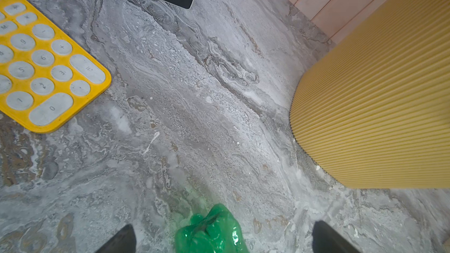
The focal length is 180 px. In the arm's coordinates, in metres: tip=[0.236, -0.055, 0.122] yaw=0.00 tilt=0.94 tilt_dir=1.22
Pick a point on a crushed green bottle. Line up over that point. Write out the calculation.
Crushed green bottle: pixel (214, 251)
Spot straight below the gripper: (175, 223)
Error right in the picture ≈ 0.021 m
Error up in the picture ≈ -0.018 m
Picture right, in the arm's axes = (cos(yaw), sin(yaw)) = (cos(0.00), sin(0.00)) = (1.000, 0.000)
Picture up, in the arm's axes = (-sin(yaw), cos(yaw)) = (0.000, 1.000)
Move = error right * picture right + error up * picture up = 0.021 * (1.000, 0.000) + (-0.018) * (0.000, 1.000) = (0.021, -0.018) m
New position = tip + move = (0.236, -0.055) + (0.021, -0.018) = (0.257, -0.073) m
Distance to move = sqrt(0.021^2 + (-0.018)^2) = 0.028 m
Lined up before moving (within 0.02 m)? 0.028 >= 0.02, so no
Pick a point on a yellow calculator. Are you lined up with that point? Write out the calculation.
Yellow calculator: pixel (28, 56)
Spot straight below the gripper: (175, 223)
Error right in the picture ≈ -0.152 m
Error up in the picture ≈ 0.136 m
Picture right, in the arm's axes = (cos(yaw), sin(yaw)) = (cos(0.00), sin(0.00)) = (1.000, 0.000)
Picture up, in the arm's axes = (-sin(yaw), cos(yaw)) = (0.000, 1.000)
Move = error right * picture right + error up * picture up = -0.152 * (1.000, 0.000) + 0.136 * (0.000, 1.000) = (-0.152, 0.136) m
New position = tip + move = (0.236, -0.055) + (-0.152, 0.136) = (0.084, 0.081) m
Distance to move = sqrt((-0.152)^2 + 0.136^2) = 0.204 m
Lined up (within 0.02 m)? 0.204 >= 0.02, so no
